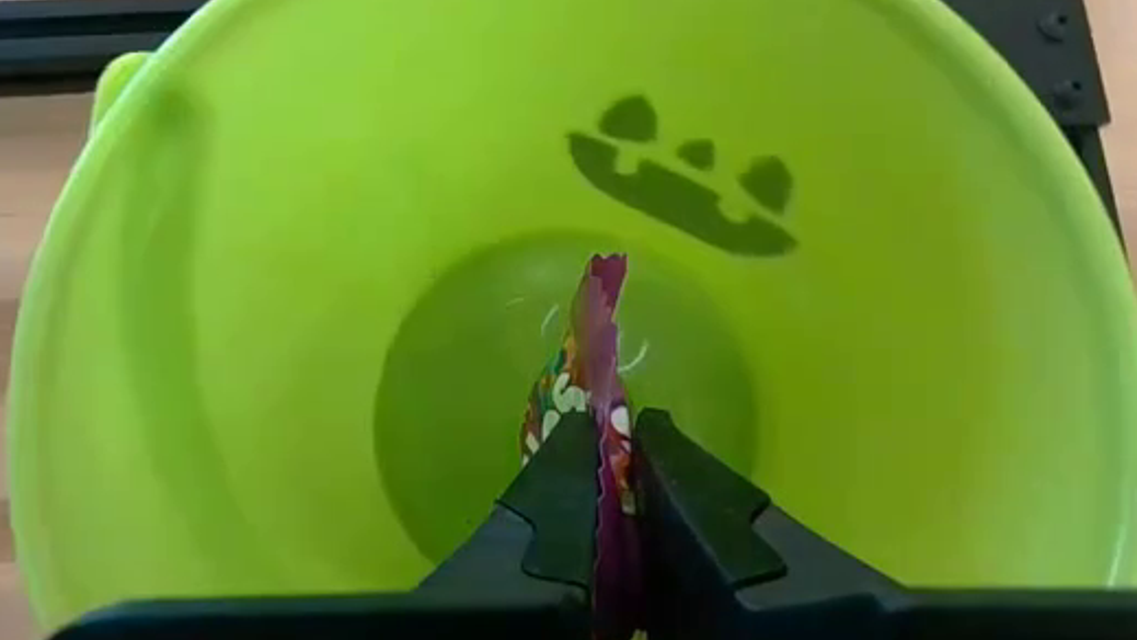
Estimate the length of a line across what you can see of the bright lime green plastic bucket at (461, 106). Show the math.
True size ≈ 14.5 cm
Edges: (28, 282), (1114, 242)
Apparent size = √((1114 − 28)² + (282 − 242)²) = 1087 px
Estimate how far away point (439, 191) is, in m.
0.160
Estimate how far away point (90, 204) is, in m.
0.097
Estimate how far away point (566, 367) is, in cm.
11.7
